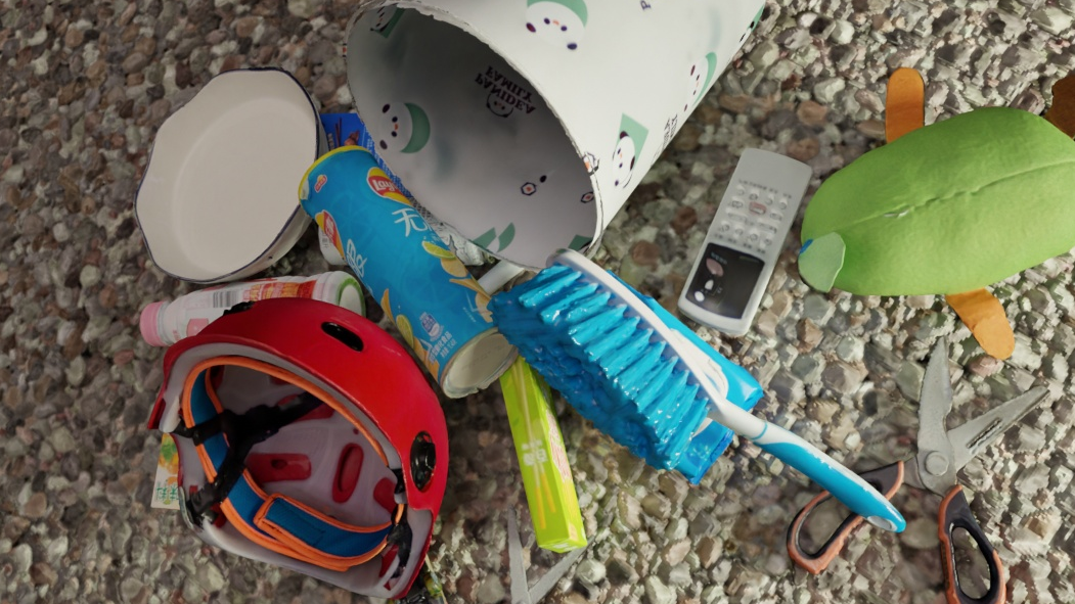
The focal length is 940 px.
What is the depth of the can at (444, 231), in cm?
79.5
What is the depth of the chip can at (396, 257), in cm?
70.2
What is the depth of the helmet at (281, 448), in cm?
67.5
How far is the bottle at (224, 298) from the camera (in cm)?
81.2
